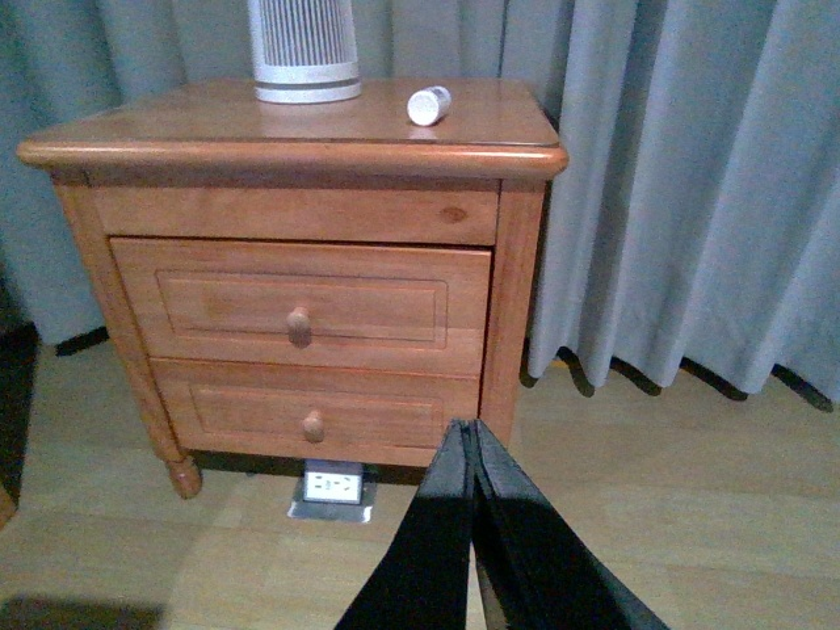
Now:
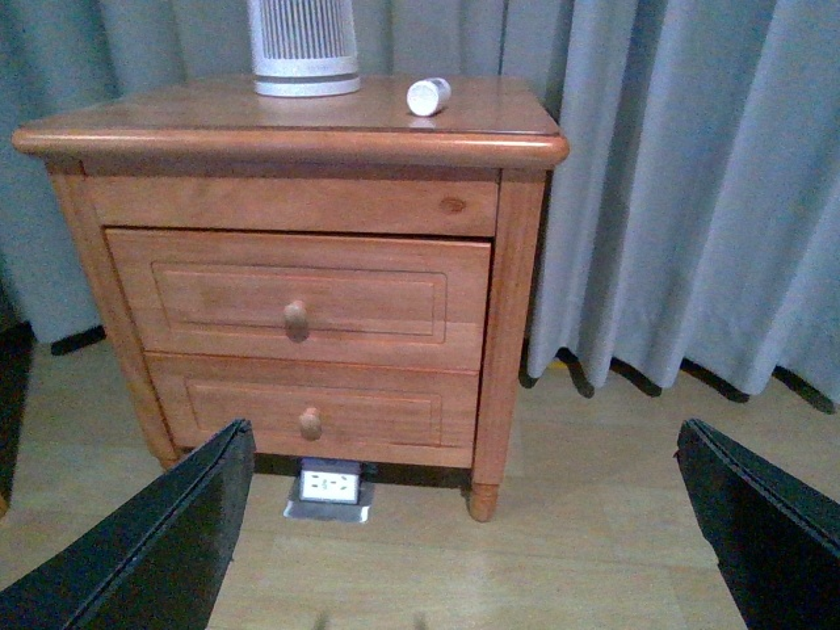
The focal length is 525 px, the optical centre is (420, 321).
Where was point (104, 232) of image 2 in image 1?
[108, 242]
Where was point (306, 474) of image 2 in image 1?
[310, 475]
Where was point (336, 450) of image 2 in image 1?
[339, 453]
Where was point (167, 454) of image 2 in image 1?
[172, 456]
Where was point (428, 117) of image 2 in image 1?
[429, 127]
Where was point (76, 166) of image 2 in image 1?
[81, 177]
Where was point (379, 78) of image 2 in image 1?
[380, 82]
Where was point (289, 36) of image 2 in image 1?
[290, 42]
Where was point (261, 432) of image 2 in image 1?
[266, 435]
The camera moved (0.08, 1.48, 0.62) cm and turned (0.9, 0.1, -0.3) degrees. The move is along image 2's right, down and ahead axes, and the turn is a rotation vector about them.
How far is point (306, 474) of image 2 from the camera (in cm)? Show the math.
Match in image 1: (310, 475)
Lens distortion: small
Without the rotation = (310, 475) rotated by (-0.9, -0.1, 0.3) degrees = (308, 483)
Disparity in y = 483 − 474 = 9 px, too small to triangulate
Depth ≈ 72.3 cm
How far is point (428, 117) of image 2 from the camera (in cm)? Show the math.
Match in image 1: (429, 127)
Lens distortion: small
Without the rotation = (429, 127) rotated by (-0.9, -0.1, 0.3) degrees = (429, 136)
Disparity in y = 136 − 117 = 19 px
Pixels from centre = 136 − 321 = -185 px
Depth = (focal length × move down − pixels from centre × move ahead) / disparity = (525 × 1.48 − (-185) × 0.62) / 19 = (777 − (-114.7)) / 19 = 891.7 / 19 = 46.9 cm
